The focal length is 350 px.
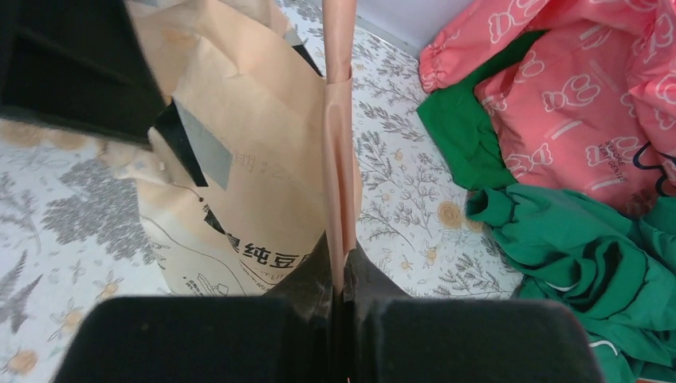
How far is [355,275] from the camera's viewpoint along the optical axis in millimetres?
92

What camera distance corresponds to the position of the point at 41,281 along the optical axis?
31.0 centimetres

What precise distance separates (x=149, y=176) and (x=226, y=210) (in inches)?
1.84

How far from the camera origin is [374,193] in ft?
1.465

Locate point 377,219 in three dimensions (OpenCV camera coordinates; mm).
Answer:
(46, 31, 436)

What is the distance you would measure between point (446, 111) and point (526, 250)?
224 millimetres

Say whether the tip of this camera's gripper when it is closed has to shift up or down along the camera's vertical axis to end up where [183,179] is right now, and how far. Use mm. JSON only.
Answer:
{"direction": "up", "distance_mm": 25}

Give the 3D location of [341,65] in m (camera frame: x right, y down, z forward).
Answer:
(0.000, -0.036, 0.095)

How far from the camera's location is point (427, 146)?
1.643 ft

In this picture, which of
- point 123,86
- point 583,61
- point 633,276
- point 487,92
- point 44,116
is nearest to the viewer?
point 44,116

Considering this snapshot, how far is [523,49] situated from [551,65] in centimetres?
6.7

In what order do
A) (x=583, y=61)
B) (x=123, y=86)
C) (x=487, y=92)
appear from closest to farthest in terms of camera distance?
(x=123, y=86) < (x=583, y=61) < (x=487, y=92)

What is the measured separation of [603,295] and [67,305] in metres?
0.552

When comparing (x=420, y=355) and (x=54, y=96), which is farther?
(x=54, y=96)

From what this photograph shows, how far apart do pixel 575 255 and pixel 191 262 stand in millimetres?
430

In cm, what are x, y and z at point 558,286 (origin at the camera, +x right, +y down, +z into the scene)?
(27.1, 11.4, 42.7)

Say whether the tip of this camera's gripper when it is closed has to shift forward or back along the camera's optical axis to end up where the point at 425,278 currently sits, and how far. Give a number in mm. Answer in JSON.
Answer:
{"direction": "forward", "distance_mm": 279}

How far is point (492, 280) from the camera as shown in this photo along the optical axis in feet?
1.500

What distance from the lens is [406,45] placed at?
0.558 metres

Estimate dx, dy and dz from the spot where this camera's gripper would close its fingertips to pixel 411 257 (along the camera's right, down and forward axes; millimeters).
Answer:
(89, 59, 283)

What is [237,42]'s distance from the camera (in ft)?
0.366

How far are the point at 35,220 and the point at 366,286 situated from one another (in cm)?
38.1

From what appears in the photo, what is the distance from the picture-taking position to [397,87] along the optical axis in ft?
1.710

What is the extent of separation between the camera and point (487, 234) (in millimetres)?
481

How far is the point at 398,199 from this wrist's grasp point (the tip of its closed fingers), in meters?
0.316

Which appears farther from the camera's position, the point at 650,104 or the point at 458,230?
the point at 458,230
